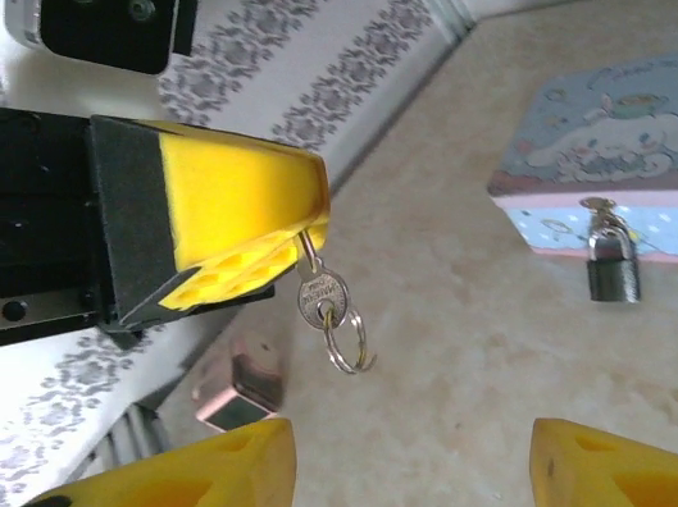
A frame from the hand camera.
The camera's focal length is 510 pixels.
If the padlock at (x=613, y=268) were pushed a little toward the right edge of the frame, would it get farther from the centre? yes
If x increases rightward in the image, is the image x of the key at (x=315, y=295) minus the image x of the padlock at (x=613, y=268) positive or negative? negative
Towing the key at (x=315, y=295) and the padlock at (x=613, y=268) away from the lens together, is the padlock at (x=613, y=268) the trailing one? no
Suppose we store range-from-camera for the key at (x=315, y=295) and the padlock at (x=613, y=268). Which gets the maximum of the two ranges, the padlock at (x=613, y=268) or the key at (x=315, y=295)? the padlock
